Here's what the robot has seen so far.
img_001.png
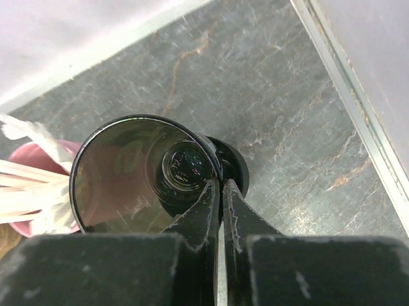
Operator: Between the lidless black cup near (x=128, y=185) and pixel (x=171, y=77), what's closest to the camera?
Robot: It looks like the lidless black cup near (x=128, y=185) is nearer.
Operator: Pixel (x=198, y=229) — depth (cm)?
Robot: I'd estimate 8.1 cm.
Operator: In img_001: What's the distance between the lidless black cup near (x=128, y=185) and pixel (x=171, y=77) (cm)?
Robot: Somewhere around 28.0 cm.
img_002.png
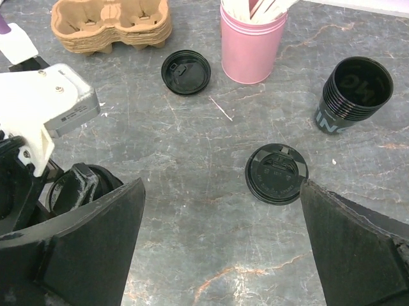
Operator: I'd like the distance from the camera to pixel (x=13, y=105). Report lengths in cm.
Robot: About 19.1 cm from the camera.
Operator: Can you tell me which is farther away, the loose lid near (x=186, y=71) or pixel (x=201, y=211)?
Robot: The loose lid near (x=186, y=71) is deeper.
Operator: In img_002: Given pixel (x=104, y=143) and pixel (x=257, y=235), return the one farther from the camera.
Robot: Pixel (x=104, y=143) is the farther one.
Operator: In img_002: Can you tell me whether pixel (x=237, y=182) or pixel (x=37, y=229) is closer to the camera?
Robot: Pixel (x=37, y=229) is closer.
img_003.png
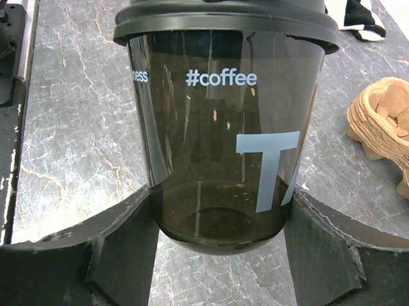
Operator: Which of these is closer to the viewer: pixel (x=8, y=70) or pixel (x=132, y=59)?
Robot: That would be pixel (x=132, y=59).
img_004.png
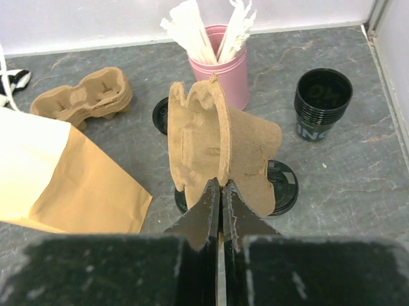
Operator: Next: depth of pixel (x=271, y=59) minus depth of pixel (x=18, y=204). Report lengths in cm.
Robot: Around 36.7 cm deeper.
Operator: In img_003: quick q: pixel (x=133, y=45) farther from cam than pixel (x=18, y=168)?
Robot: no
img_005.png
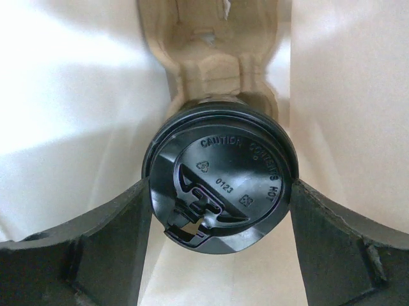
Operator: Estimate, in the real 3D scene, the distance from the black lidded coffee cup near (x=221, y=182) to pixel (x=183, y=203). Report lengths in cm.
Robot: About 2.4 cm.
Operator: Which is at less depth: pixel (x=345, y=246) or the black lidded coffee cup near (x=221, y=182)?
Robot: Pixel (x=345, y=246) is in front.
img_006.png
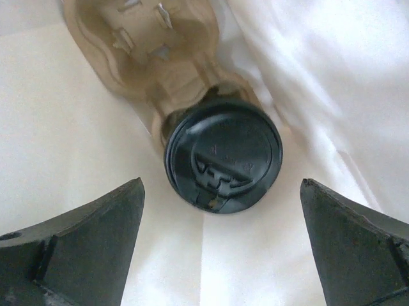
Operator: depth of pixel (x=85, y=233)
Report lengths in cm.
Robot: Pixel (x=85, y=233) sits about 9.0 cm away.
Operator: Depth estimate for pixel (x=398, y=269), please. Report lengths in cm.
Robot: 6.3 cm from the camera.
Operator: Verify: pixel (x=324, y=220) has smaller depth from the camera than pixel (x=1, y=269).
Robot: no
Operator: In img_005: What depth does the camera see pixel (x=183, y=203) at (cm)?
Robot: It's 15.3 cm away.
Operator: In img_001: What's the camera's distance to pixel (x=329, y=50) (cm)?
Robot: 37.9 cm, roughly.
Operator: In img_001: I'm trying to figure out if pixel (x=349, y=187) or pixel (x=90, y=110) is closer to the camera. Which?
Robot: Pixel (x=349, y=187) is closer to the camera.
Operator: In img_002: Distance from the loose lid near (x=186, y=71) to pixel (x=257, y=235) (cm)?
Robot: That's roughly 33.5 cm.
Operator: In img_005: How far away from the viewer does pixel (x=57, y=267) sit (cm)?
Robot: It's about 6.4 cm away.
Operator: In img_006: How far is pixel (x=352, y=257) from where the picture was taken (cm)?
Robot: Looks like 8.7 cm.
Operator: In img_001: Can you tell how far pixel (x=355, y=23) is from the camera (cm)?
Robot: 32.9 cm.
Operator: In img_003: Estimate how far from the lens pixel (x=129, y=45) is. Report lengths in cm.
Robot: Estimated at 9.7 cm.
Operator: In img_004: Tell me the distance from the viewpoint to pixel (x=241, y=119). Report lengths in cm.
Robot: 16.5 cm or so.
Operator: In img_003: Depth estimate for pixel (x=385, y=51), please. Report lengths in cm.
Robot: It's 52.3 cm away.
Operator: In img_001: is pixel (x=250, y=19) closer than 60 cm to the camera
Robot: yes
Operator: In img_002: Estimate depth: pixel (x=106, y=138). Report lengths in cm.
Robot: Close to 52.8 cm.
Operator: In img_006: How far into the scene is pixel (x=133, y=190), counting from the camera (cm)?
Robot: Around 13.7 cm.
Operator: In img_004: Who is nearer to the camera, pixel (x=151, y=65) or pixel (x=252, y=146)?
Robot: That's pixel (x=252, y=146).
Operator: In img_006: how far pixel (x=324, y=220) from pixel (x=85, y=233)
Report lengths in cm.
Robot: That's roughly 9.0 cm.
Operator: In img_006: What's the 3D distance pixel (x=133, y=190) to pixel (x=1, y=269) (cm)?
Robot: Around 8.0 cm, point to point.
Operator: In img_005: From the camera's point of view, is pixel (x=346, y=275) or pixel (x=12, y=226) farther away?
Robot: That's pixel (x=12, y=226).
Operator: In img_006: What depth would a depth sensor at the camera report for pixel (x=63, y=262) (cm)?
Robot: 7.8 cm from the camera.
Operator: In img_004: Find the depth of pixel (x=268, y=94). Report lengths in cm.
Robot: Estimated at 61.2 cm.
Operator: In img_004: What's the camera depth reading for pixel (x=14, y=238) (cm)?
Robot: It's roughly 57.5 cm from the lens.
